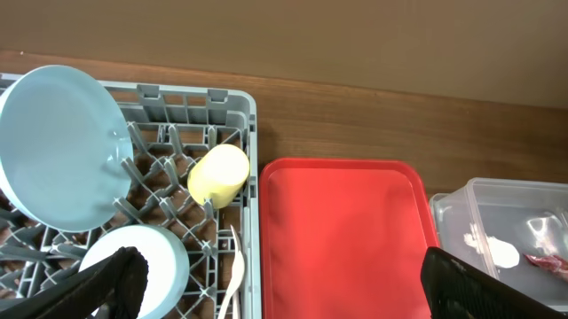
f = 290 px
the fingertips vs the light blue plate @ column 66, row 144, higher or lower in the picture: Lower
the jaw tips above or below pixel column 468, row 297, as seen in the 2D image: Above
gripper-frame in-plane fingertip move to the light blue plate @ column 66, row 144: Left: 252 millimeters; down: 56 millimeters
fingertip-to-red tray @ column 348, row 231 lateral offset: Right: 104 millimeters
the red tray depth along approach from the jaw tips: 301 millimeters
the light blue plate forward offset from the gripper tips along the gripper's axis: 231 millimeters
